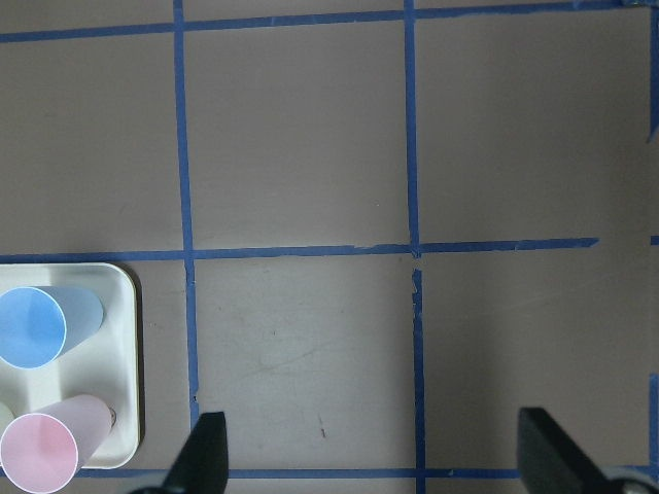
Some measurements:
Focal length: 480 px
pixel (x=610, y=269) depth (from camera) = 485 mm.
distance camera to pixel (x=627, y=388) = 490 mm.
pixel (x=196, y=213) range from camera = 503 mm.
